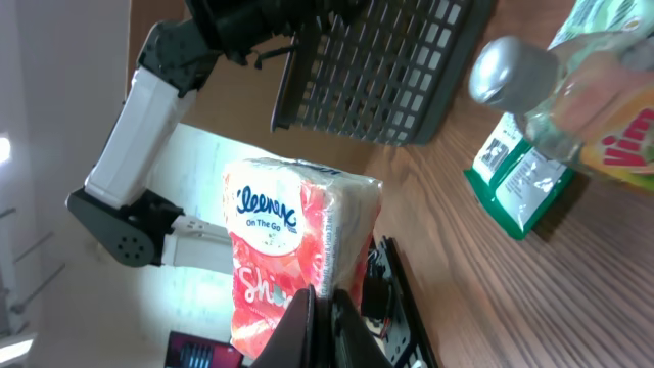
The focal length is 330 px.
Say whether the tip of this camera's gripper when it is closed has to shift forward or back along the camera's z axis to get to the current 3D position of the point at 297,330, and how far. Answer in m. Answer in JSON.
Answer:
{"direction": "back", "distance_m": 0.027}

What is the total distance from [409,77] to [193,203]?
8.067 ft

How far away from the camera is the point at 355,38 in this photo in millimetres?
498

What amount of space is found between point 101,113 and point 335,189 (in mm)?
2553

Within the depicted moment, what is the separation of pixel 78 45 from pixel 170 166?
0.95m

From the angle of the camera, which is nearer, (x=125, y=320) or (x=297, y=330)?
(x=297, y=330)

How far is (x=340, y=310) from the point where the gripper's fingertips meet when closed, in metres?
0.02

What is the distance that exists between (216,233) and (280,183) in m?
0.38

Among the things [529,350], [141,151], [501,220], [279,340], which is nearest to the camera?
[279,340]

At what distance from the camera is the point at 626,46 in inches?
5.55

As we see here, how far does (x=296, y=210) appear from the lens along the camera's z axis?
105 mm

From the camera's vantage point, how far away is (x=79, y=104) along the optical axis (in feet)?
6.93

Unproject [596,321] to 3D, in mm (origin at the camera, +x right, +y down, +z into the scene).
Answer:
(190, 96, 229)

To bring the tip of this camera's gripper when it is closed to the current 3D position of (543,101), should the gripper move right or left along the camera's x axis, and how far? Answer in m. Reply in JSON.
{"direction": "right", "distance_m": 0.099}

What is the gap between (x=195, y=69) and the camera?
358mm

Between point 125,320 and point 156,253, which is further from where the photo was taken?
point 125,320

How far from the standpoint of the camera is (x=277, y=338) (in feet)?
0.21

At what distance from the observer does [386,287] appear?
50.0 cm

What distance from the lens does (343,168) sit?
3.267 feet

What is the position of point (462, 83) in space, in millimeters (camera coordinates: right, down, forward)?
(225, -162, 535)

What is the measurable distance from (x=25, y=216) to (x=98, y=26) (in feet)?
4.48

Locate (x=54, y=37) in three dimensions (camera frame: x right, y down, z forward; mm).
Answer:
(-1609, -874, 1962)

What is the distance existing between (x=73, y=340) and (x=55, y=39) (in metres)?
2.43

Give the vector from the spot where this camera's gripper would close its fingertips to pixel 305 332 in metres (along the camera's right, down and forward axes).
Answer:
(-0.004, -0.004, -0.027)

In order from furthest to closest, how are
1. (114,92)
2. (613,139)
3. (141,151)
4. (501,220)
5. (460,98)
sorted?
(114,92), (460,98), (141,151), (501,220), (613,139)

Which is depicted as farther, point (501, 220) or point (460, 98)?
point (460, 98)

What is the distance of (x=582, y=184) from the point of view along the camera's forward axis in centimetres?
26.9
